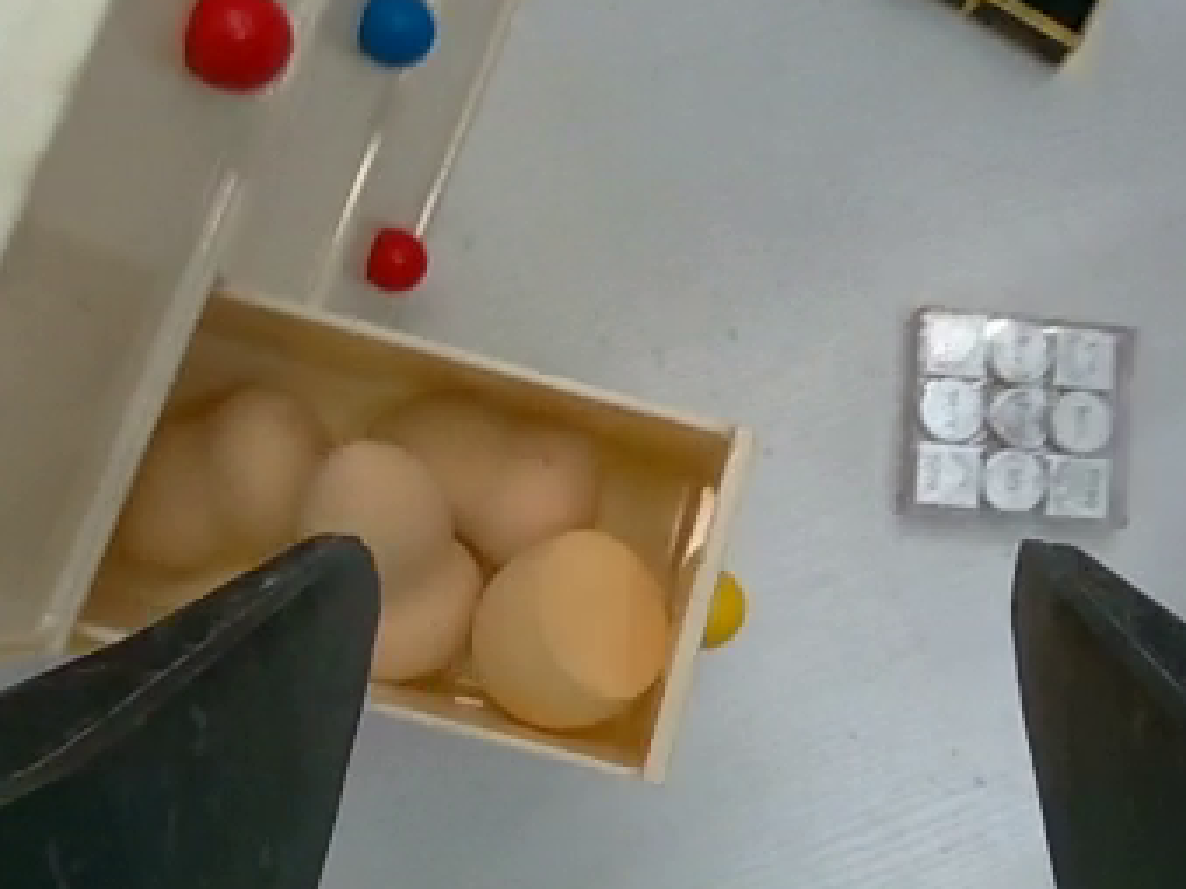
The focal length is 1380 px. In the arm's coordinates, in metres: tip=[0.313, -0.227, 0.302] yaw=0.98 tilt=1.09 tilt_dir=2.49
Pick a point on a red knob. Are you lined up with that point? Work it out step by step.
Red knob: pixel (239, 26)
Spot straight below the gripper: (633, 629)
Error right in the picture: about -0.073 m
Error up in the picture: about 0.100 m
Picture right, in the arm's axes = (cos(yaw), sin(yaw)) = (cos(0.98), sin(0.98)) = (0.557, 0.830)
Picture up, in the arm's axes = (-sin(yaw), cos(yaw)) = (-0.830, 0.557)
Move = error right * picture right + error up * picture up = -0.073 * (0.557, 0.830) + 0.100 * (-0.830, 0.557) = (-0.124, -0.005) m
Goal = tip + move = (0.313, -0.227) + (-0.124, -0.005) = (0.189, -0.232) m
Distance to move = sqrt((-0.124)^2 + (-0.005)^2) = 0.124 m
Lined up (within 0.02 m)? 0.124 >= 0.02, so no
